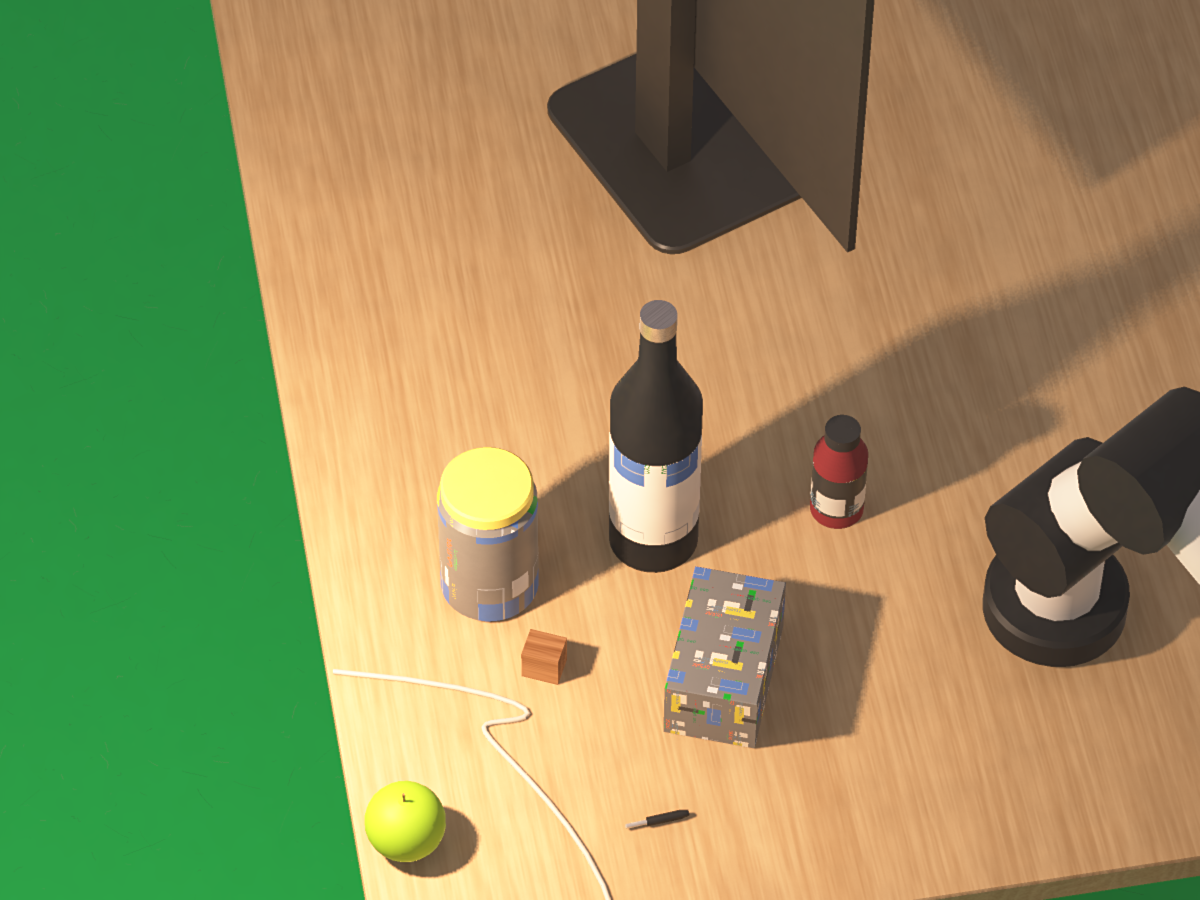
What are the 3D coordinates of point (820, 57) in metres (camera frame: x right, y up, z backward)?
(0.182, 0.323, -3.727)

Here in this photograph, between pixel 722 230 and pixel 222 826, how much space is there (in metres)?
1.030

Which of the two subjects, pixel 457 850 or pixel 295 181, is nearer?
pixel 457 850

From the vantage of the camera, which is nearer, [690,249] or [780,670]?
[780,670]

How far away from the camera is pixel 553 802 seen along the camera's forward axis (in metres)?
3.678

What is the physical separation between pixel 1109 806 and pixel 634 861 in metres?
0.390

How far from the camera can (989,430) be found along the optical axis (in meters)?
3.908

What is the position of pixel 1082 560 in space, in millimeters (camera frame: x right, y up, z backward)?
(389, -89, -3647)

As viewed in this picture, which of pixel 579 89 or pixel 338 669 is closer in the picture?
pixel 338 669

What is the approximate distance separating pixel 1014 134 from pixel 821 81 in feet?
1.353

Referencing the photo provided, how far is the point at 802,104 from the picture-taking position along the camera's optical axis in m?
3.802

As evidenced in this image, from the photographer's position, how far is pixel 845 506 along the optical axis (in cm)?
381.9

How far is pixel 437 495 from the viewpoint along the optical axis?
370.8cm

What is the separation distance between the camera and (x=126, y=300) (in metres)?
5.132

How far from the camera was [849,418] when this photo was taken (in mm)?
3776

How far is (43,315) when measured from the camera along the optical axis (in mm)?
5119

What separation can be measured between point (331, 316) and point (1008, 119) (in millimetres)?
650

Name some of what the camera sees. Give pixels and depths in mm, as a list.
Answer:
- bottle [839,474]: 3782 mm
- plug [660,818]: 3660 mm
